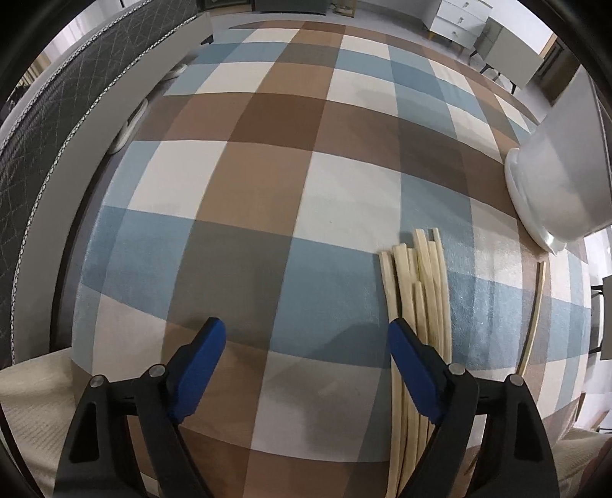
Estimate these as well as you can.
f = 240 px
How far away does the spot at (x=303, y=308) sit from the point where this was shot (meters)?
0.123 m.
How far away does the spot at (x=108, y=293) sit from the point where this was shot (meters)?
0.118 m.
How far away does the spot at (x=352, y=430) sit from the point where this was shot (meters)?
0.107 m.
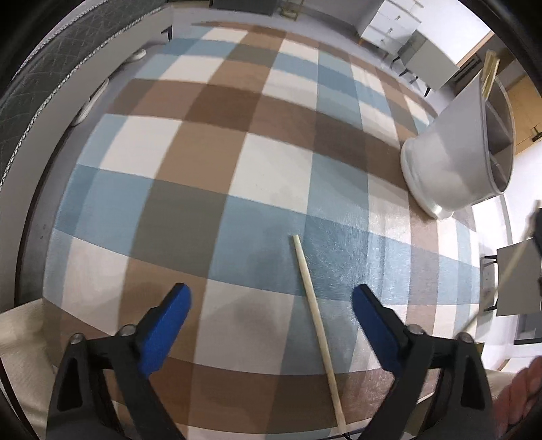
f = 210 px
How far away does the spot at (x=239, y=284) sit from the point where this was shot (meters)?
0.140 m.
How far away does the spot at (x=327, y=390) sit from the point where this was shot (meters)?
0.132 m.
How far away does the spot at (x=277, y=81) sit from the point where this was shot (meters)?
0.201 m.
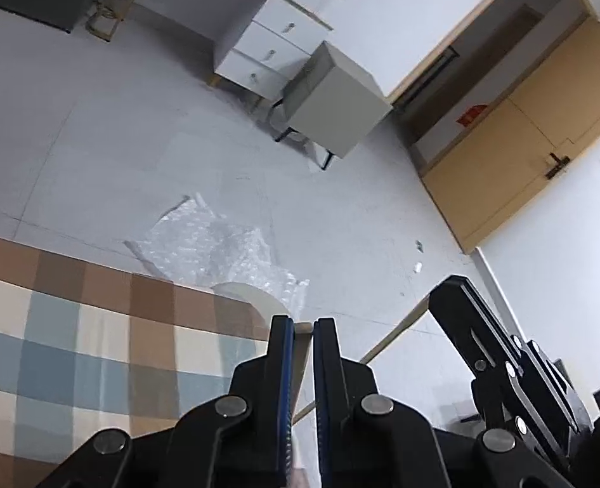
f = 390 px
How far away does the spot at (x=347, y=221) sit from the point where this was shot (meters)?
1.785 m.
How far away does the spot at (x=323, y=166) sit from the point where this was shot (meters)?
1.987 m.
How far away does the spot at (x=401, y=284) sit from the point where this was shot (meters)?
1.742 m.
